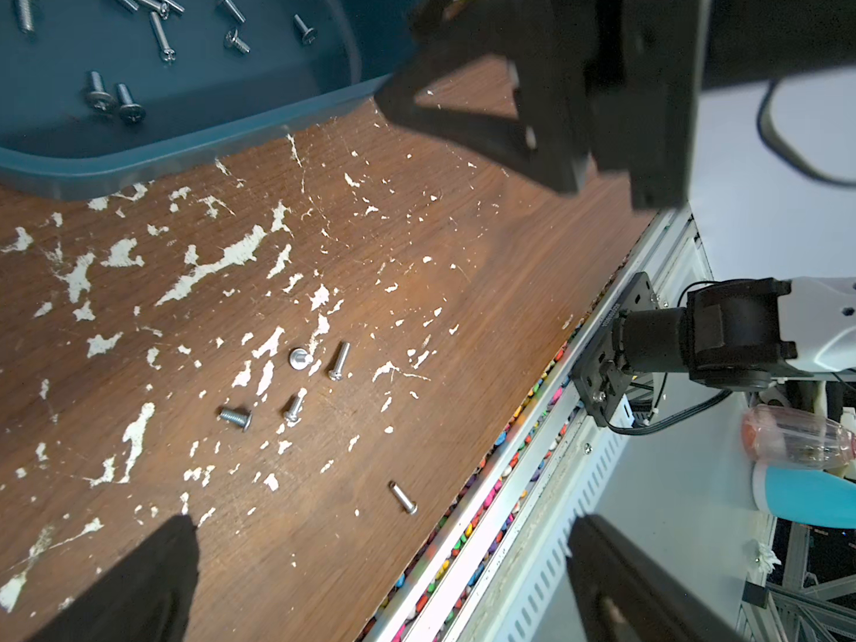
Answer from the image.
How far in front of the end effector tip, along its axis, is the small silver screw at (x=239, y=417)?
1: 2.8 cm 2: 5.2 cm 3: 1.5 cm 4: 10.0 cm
4
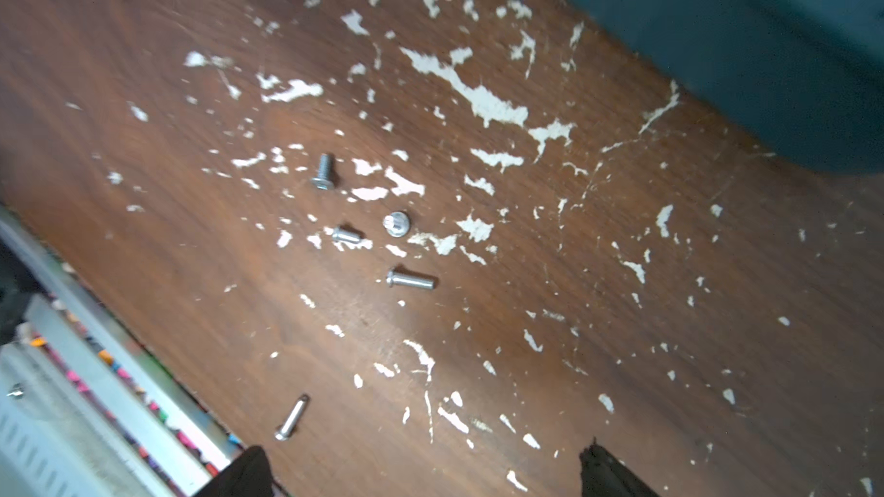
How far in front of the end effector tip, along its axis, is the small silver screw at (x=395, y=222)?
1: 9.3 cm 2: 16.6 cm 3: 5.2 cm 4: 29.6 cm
1
